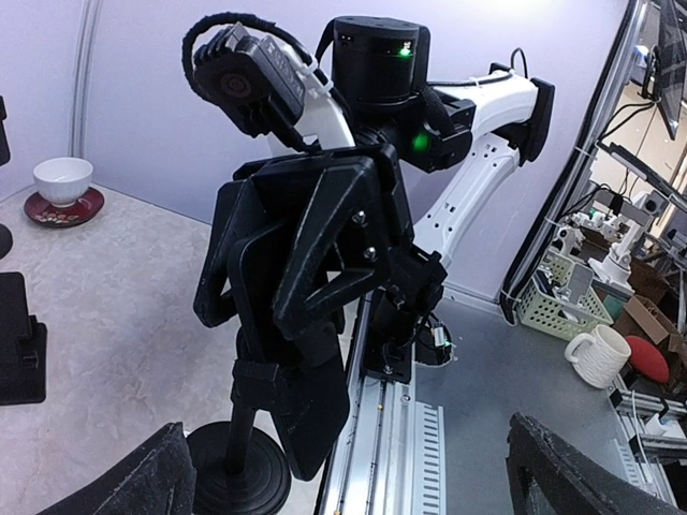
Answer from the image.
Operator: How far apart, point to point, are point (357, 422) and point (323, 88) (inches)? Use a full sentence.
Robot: The distance separating point (357, 422) and point (323, 88) is roughly 14.2 inches.
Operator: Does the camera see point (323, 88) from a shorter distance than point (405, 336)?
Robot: yes
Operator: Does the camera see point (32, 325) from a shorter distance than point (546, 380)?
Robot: yes
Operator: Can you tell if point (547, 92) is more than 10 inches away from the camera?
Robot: yes
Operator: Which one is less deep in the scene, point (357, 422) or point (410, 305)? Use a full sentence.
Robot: Of point (357, 422) and point (410, 305), the camera is closer to point (357, 422).
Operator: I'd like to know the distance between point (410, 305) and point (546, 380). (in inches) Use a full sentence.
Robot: The direct distance between point (410, 305) and point (546, 380) works out to 12.2 inches.
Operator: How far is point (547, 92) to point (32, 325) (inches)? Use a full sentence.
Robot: Point (32, 325) lies at a distance from point (547, 92) of about 26.9 inches.
